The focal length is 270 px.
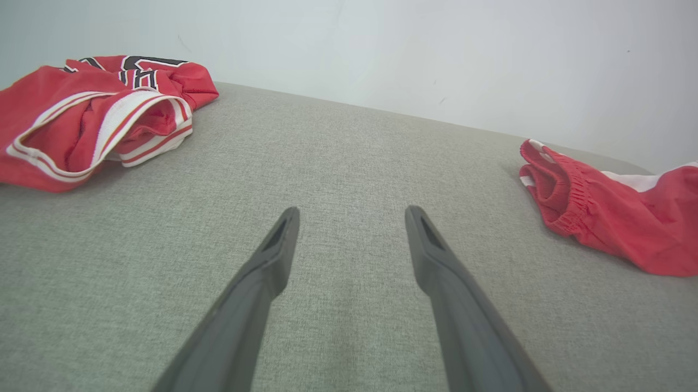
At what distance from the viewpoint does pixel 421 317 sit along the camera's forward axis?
0.178 metres

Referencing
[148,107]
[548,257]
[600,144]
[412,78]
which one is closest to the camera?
[148,107]

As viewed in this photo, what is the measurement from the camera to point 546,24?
0.525 meters

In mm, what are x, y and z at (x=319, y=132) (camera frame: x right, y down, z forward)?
(-35, -92, 324)

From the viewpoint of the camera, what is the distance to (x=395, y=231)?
0.729ft

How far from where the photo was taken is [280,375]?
0.145 metres

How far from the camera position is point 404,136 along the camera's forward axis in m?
0.357

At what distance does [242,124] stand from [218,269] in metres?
0.197

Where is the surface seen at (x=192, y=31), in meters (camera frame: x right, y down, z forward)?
(-0.324, -0.364, 0.530)

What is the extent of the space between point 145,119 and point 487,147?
416 mm

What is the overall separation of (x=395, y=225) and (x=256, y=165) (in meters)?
0.142

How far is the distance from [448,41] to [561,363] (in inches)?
23.42

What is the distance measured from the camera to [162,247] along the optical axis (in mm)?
180

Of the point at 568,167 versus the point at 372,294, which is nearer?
the point at 372,294

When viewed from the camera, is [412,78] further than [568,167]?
Yes

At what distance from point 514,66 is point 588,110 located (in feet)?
0.821

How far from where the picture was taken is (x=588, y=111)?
63.5 cm

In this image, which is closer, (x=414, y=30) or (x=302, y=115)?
(x=302, y=115)

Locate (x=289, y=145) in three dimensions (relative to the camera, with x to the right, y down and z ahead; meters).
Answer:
(-0.065, -0.068, 0.290)

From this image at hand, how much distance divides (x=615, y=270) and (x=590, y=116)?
61.6cm

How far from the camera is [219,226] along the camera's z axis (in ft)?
0.650

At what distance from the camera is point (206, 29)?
1.734 ft

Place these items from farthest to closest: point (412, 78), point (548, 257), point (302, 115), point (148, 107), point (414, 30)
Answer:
1. point (412, 78)
2. point (414, 30)
3. point (302, 115)
4. point (548, 257)
5. point (148, 107)
